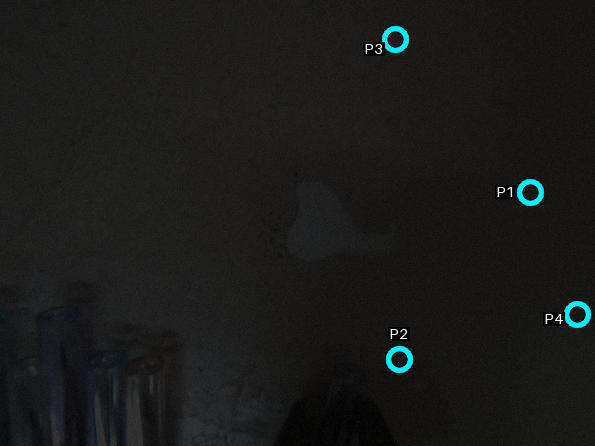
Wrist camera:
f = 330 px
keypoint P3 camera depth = 8.8 centimeters.
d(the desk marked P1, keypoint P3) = 5.3 centimeters.
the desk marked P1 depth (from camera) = 8.6 centimeters.
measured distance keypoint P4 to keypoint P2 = 5.2 centimeters.
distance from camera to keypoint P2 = 9.3 centimeters.
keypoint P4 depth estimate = 8.6 centimeters.
